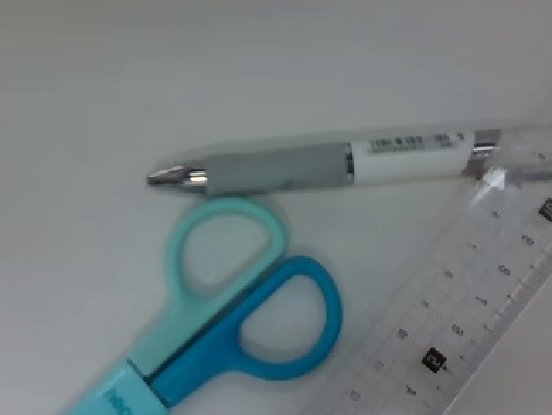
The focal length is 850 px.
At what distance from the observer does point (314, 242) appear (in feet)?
0.783

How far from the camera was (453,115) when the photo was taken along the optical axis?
0.806 ft

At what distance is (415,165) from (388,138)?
0.013 metres

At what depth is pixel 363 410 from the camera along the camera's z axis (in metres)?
0.230

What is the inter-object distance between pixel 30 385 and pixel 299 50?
4.71 inches

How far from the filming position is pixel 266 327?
9.23 inches

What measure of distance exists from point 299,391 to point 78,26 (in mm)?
122

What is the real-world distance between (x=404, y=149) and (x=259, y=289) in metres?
0.055

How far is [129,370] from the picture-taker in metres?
0.226

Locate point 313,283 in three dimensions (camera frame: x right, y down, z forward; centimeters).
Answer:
(1.0, 2.1, 23.6)

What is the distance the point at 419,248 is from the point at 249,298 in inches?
1.93

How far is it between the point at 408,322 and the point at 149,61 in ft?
0.341

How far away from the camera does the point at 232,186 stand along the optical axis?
234 millimetres

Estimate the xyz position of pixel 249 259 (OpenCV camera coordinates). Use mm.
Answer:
(-7, 15, 237)

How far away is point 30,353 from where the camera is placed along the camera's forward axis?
0.759ft

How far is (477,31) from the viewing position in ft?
0.824

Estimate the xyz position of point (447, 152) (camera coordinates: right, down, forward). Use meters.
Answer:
(0.047, -0.015, 0.235)

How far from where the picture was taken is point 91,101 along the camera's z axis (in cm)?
24.4
